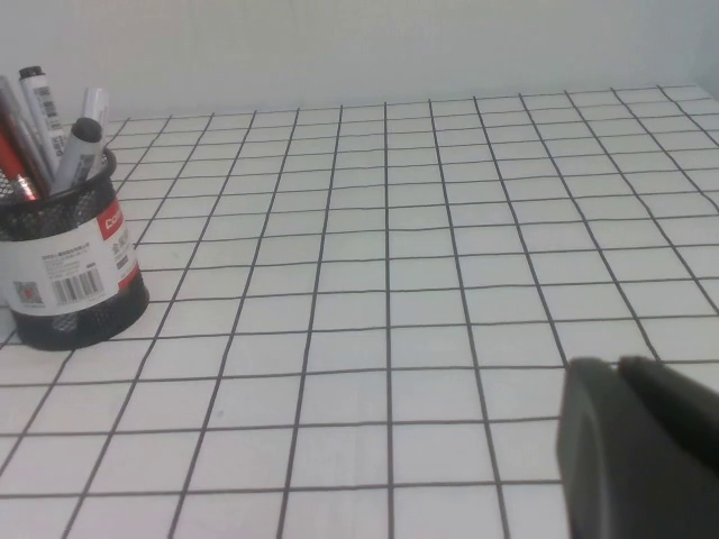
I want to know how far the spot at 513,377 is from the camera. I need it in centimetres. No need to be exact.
37 centimetres.
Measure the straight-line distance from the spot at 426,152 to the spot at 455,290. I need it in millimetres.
231 millimetres.
